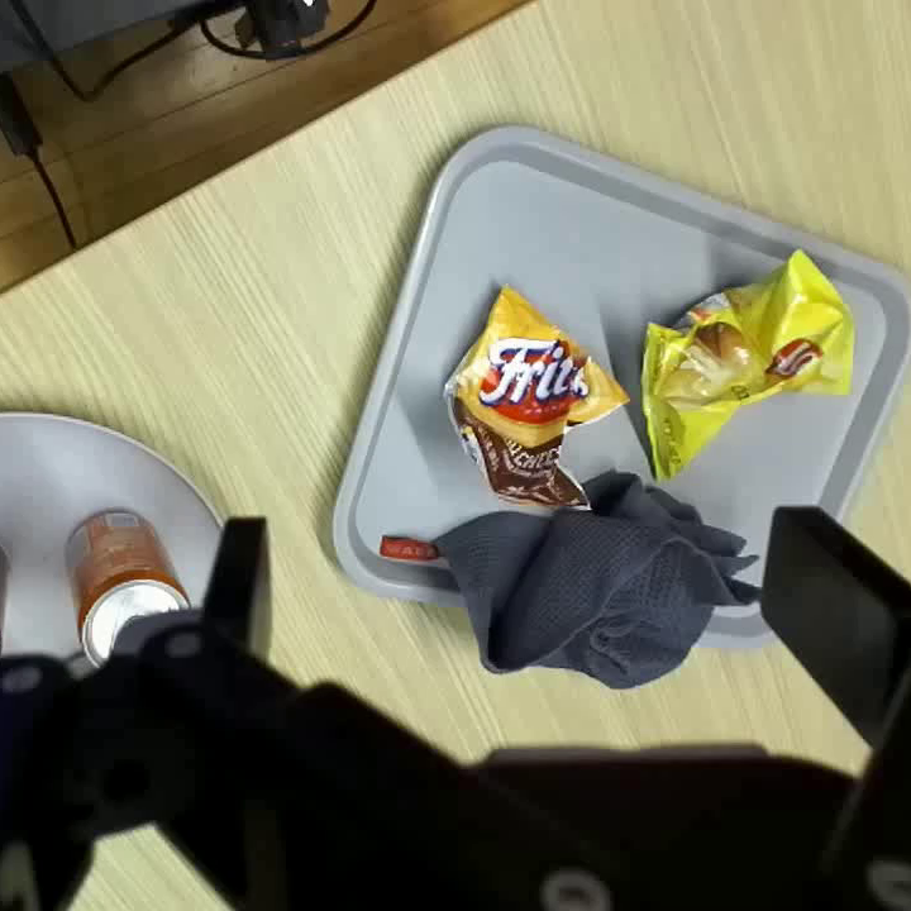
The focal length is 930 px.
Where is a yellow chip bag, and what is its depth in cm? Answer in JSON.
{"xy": [761, 343], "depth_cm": 60.7}
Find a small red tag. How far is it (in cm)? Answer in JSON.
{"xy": [401, 548], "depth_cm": 62.1}
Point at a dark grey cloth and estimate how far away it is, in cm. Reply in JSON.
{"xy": [597, 586], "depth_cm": 59.9}
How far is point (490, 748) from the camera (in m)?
0.70
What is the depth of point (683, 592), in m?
0.63
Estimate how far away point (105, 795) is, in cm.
11.6
